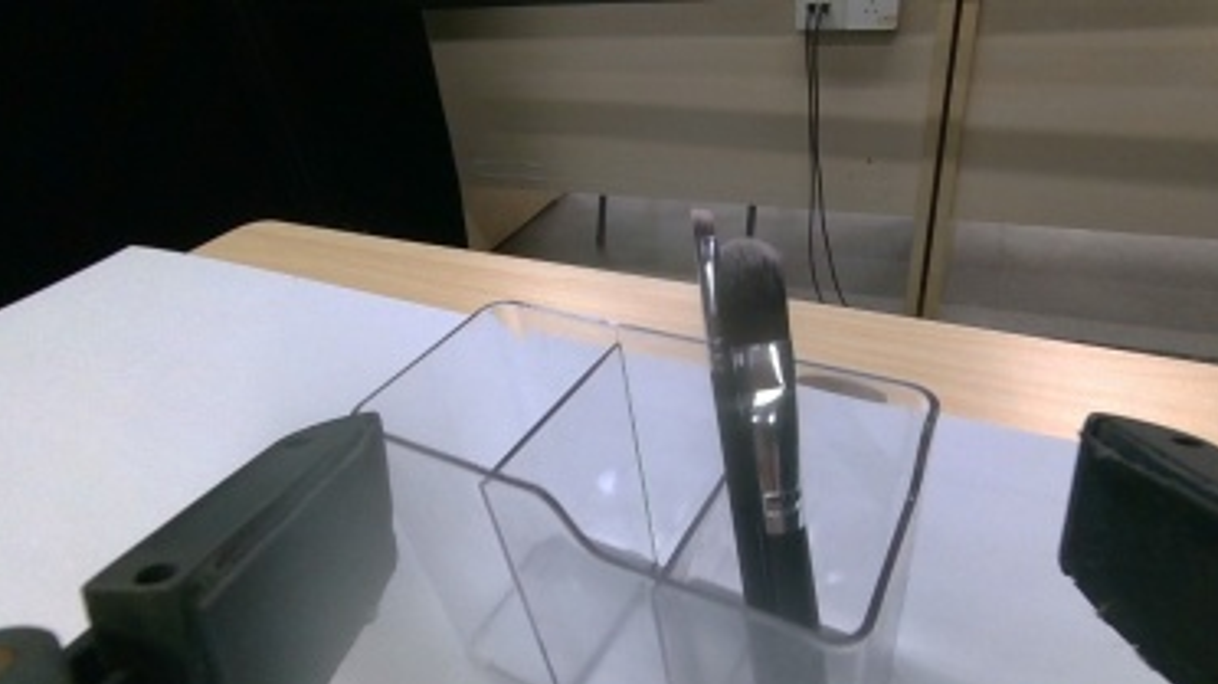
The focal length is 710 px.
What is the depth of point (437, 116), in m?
1.254
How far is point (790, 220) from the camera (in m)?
1.683
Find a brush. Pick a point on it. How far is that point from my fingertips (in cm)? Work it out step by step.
Where the fingertips would meet: pixel (720, 432), depth ≈ 11.2 cm
Brush: pixel (761, 450), depth ≈ 16.7 cm
Forward = object depth - fingertip depth = 16.7 - 11.2 = 5.5 cm
Right of the fingertips ≈ 1.4 cm
Down from the fingertips ≈ 0.7 cm
Total distance = √(forward² + right² + down²) = √(5.5² + 1.4² + 0.7²) = 5.7 cm
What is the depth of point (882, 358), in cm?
36.7
